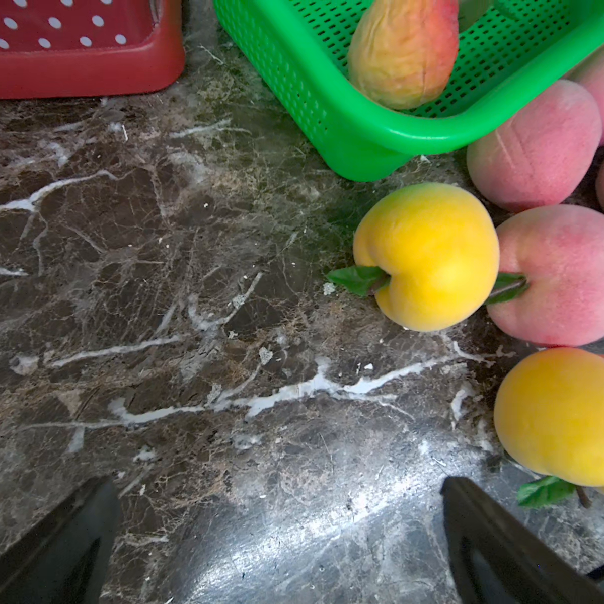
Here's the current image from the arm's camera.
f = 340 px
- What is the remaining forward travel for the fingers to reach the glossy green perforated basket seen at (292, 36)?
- Depth-wise, along the approach, the glossy green perforated basket seen at (292, 36) lies in front of the fingers by 13.4 cm.
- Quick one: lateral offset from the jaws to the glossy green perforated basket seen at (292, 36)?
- The TCP must translate sideways to align with the glossy green perforated basket seen at (292, 36), by 0.7 cm to the right.
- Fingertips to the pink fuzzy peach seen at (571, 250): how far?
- The gap from the gripper tips to the pink fuzzy peach seen at (571, 250) is around 19.7 cm.
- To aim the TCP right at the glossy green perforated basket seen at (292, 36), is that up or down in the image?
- Per the wrist feed, pointing the jaws at the glossy green perforated basket seen at (292, 36) needs a move up.
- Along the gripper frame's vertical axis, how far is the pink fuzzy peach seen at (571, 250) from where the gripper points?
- The gripper's vertical error to the pink fuzzy peach seen at (571, 250), expressed in its own frame, is 2.7 cm up.
